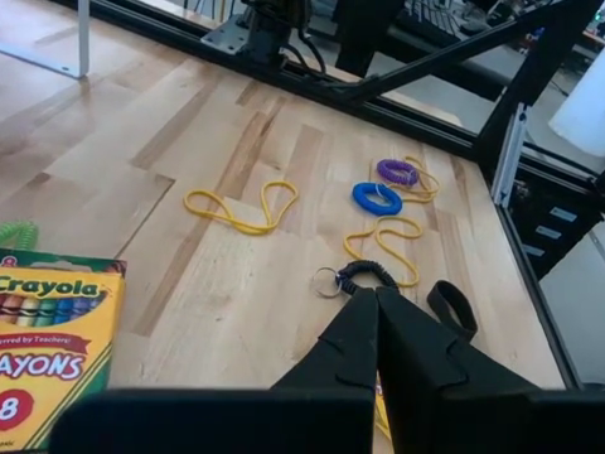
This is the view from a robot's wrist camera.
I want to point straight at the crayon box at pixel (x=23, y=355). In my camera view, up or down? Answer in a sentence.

Go down to aim at the crayon box at pixel (x=23, y=355).

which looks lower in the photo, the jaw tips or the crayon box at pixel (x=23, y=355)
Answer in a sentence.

The crayon box at pixel (x=23, y=355) is lower in the photo.

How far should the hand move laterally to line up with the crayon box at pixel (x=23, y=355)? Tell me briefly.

Best guess: 16.6 cm left.

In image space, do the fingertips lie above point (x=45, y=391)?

Yes.

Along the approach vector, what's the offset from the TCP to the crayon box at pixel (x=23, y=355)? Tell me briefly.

6.9 cm in the pointing direction.

